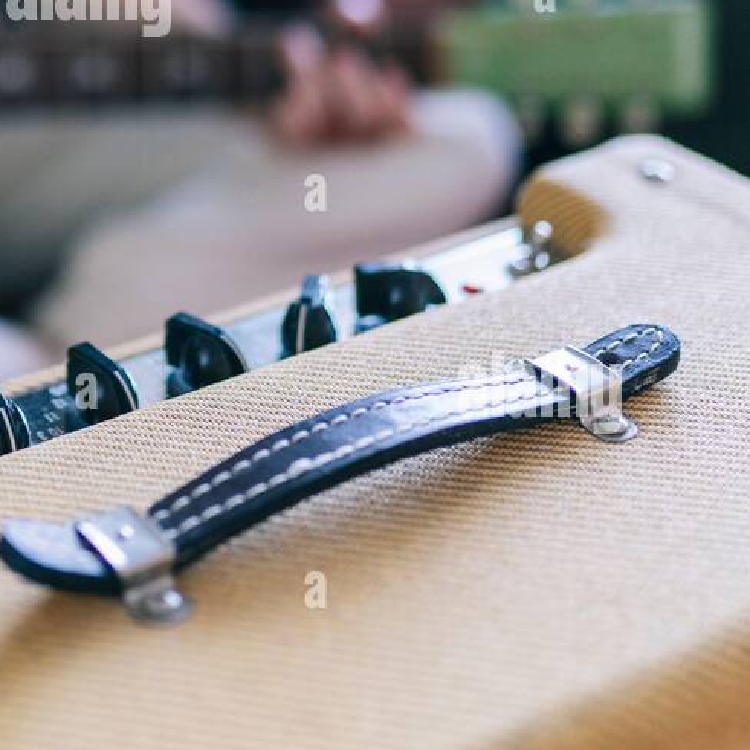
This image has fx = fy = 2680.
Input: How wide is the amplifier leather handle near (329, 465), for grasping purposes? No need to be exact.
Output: 2 cm
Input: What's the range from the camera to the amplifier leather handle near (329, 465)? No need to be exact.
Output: 82 cm
